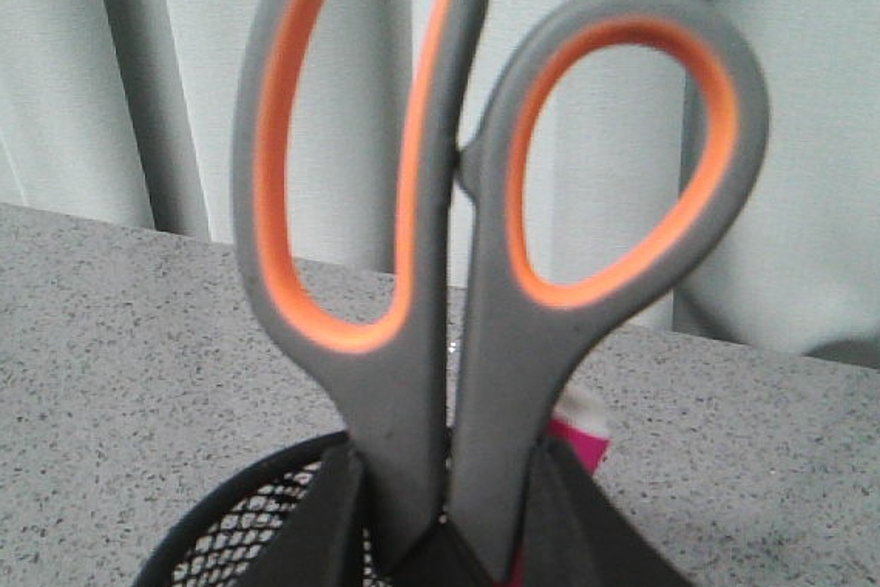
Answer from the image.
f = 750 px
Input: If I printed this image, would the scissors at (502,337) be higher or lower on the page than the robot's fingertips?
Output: In the image, the scissors at (502,337) appears higher than the robot's fingertips.
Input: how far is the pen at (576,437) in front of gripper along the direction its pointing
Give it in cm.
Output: I'd say 0.6 centimetres.
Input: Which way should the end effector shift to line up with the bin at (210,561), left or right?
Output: I'd say left.
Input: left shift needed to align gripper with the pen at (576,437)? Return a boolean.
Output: false
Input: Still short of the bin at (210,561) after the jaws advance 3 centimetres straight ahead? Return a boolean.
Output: false
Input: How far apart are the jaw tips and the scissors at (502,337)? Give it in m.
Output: Roughly 0.033 metres.
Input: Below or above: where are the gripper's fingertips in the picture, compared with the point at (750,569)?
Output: In the picture, the gripper's fingertips are above the point at (750,569).
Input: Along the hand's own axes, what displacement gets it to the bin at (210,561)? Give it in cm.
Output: Move the gripper 4.4 centimetres to the left, 2.4 centimetres down and 1.6 centimetres forward.
